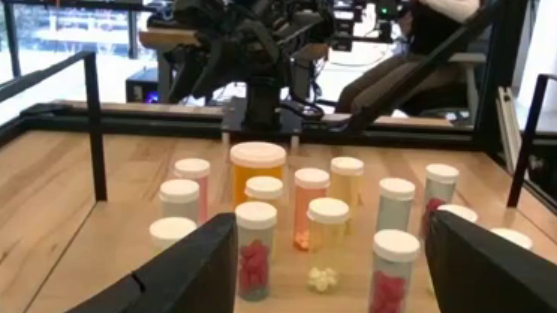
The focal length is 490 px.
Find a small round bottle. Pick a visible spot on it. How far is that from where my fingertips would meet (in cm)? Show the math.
Where the fingertips would meet: pixel (332, 235), depth ~ 11.0 cm
Small round bottle: pixel (181, 189), depth ~ 32.6 cm
Ahead = object depth - fingertip depth = 32.6 - 11.0 = 21.6 cm
Right of the fingertips ~ -8.1 cm
Down from the fingertips ~ 0.7 cm
Distance = sqrt(ahead**2 + right**2 + down**2) = sqrt(21.6**2 + (-8.1)**2 + 0.7**2) = 23.1 cm
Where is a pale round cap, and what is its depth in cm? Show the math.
Location: (258, 155)
Edges: (231, 155), (285, 155)
Size in pixels = 285 - 231 = 54 px
Physical size ~ 4.2 cm
Distance = focal length * physical size / size in pixels = 490 * 4.2 / 54 = 38.1 cm
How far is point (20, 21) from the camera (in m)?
3.285
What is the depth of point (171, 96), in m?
0.630
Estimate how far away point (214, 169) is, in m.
0.631
